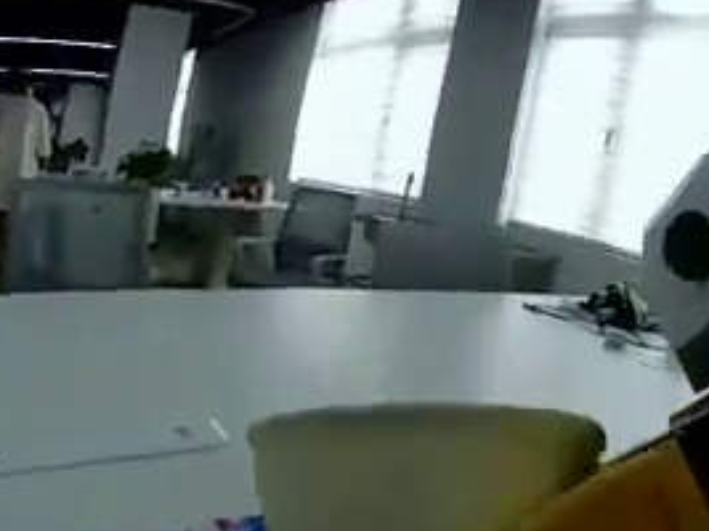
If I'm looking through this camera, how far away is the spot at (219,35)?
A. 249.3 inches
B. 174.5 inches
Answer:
A
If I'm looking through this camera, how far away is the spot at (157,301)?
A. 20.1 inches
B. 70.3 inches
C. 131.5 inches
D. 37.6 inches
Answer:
D
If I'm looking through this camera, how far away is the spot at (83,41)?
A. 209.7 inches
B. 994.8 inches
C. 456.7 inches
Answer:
A
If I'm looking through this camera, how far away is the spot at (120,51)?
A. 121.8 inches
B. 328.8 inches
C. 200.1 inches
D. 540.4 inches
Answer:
C
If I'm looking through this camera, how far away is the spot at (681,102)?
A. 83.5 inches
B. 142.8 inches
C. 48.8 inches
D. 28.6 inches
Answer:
A
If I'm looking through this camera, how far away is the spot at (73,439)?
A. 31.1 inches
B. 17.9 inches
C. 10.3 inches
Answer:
B
